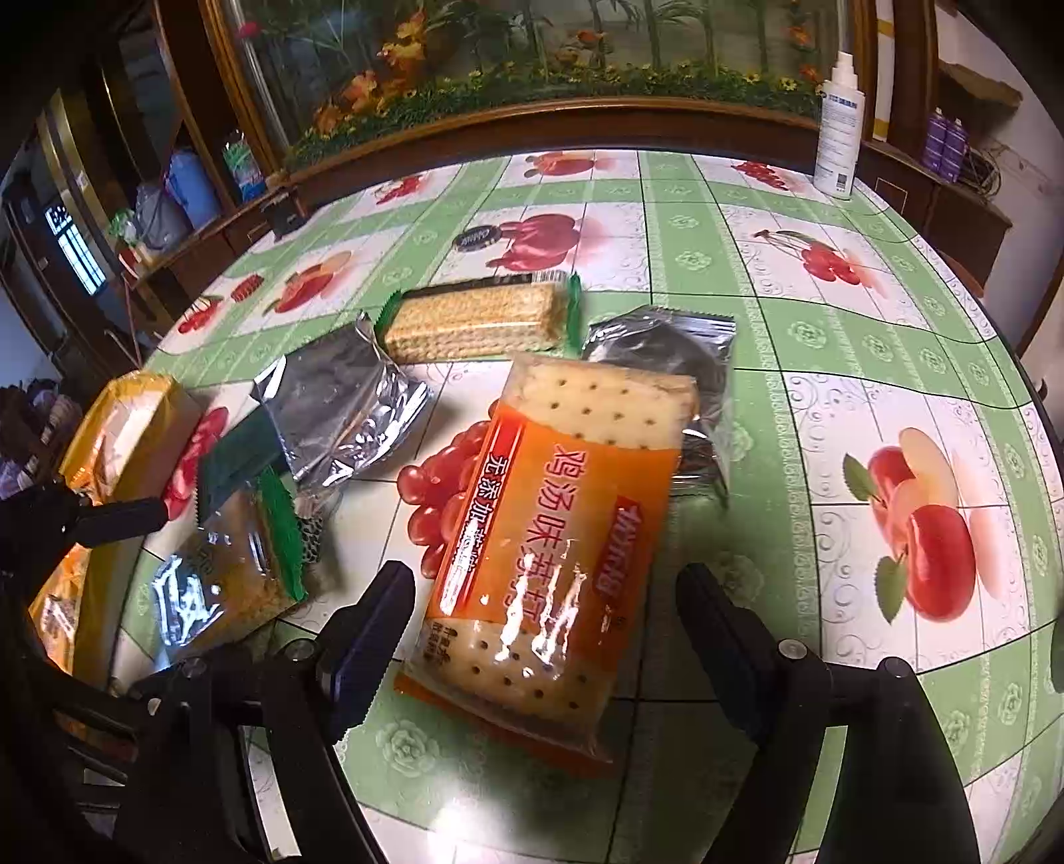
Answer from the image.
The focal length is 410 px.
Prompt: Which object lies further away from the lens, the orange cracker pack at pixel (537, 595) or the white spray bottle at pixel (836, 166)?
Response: The white spray bottle lies farther out.

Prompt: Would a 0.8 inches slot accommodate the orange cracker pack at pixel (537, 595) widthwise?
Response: No.

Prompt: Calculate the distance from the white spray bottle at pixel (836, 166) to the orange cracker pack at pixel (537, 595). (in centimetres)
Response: Straight line: 46.1 centimetres.

